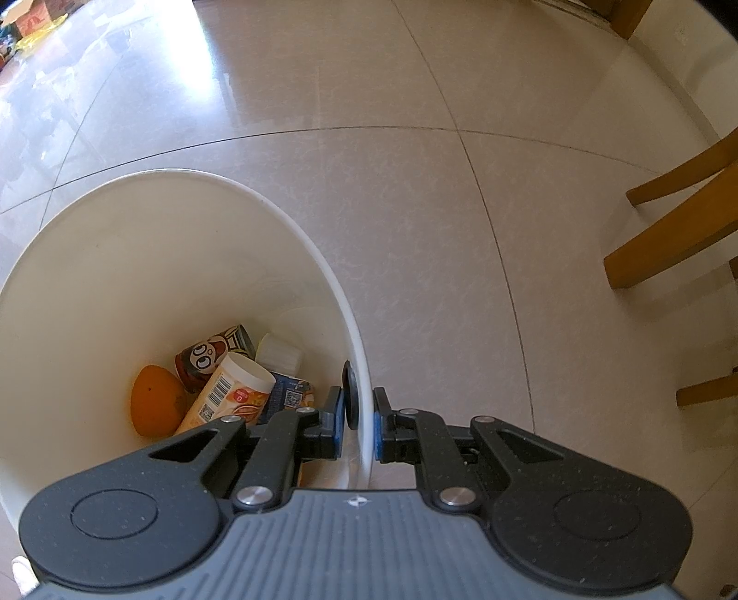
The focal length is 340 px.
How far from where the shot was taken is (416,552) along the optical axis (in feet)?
0.137

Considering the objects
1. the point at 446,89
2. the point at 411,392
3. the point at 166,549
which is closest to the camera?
the point at 166,549

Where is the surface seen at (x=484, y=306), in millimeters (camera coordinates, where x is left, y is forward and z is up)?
(-150, 369, 20)

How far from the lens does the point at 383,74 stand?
45.2 cm

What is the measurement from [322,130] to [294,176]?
0.088m

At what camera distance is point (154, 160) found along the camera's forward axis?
1.194 feet

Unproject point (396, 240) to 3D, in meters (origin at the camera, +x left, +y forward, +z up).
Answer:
(-0.048, 0.373, 0.094)

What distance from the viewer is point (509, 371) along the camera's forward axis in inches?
13.94

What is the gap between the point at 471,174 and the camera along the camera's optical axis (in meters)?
0.418

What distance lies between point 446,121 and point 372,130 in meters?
0.126

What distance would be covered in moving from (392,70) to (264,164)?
302mm

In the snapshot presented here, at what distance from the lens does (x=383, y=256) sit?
14.37 inches

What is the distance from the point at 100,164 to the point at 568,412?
0.725m

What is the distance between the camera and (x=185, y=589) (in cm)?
3.1

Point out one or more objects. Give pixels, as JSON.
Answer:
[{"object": "blue carton", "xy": [288, 396]}, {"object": "brown cartoon can", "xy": [210, 355]}, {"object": "labelled cup", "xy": [235, 394]}]

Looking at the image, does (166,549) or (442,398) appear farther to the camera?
(442,398)

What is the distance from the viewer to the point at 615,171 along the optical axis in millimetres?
504

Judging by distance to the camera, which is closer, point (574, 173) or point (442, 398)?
point (442, 398)
